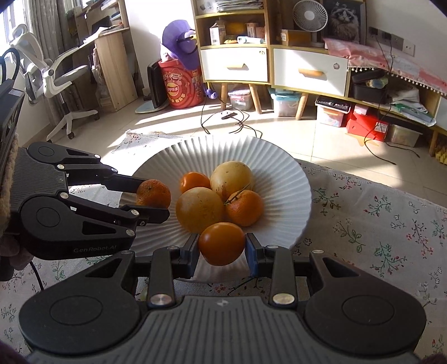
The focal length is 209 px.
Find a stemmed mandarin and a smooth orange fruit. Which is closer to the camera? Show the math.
Stemmed mandarin: pixel (244, 207), depth ≈ 18.7 cm
Smooth orange fruit: pixel (195, 182), depth ≈ 22.8 cm
Depths: 18.7 < 22.8
Closer to the camera: stemmed mandarin
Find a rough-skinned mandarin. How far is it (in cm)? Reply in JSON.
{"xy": [154, 193], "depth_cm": 18.9}
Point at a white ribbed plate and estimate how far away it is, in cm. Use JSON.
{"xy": [288, 179], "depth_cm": 21.9}
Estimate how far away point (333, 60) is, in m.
0.68
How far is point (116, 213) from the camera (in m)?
0.14
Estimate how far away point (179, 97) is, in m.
1.20
